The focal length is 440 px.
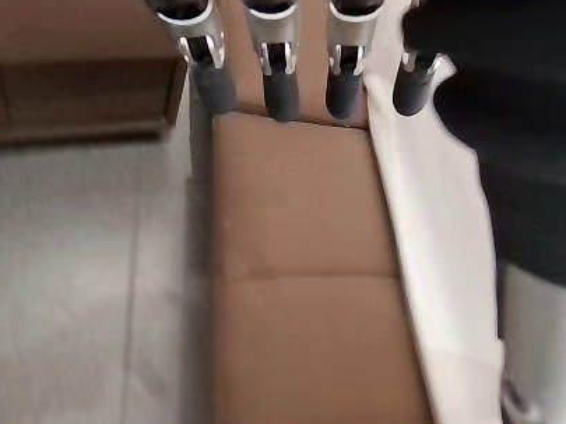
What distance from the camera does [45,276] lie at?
2.232 ft

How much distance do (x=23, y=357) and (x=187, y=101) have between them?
1.809 feet

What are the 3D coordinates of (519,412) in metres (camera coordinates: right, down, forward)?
(0.047, 0.040, 0.087)

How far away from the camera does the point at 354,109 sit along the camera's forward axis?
191mm

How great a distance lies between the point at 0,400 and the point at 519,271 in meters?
0.70

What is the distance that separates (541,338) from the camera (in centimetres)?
7.3

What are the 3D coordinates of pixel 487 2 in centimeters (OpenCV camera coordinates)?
(2.4, -2.5, 5.3)

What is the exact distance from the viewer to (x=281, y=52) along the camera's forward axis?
0.15m

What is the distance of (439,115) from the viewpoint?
2.65 inches

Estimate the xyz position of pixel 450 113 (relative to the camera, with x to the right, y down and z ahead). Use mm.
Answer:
(25, -15, 65)

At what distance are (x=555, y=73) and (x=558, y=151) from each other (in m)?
0.01

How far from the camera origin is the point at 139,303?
69.8 cm

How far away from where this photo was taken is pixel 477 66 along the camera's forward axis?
58mm

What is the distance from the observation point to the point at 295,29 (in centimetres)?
13.9

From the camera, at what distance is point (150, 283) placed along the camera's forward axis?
0.72 meters
